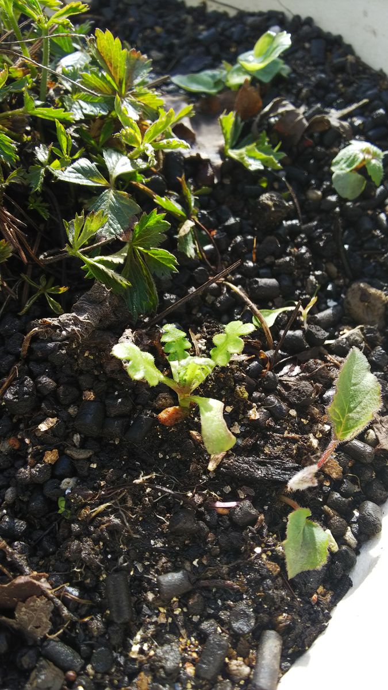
the green seedling leaf at column 354, row 397 depth value ... 19.7 centimeters.
range to the mossy green sprout at column 189, row 377 ... 19.2 centimeters.
sensor-to-dark pebble at column 119, row 597 distance ... 17.9 centimeters.
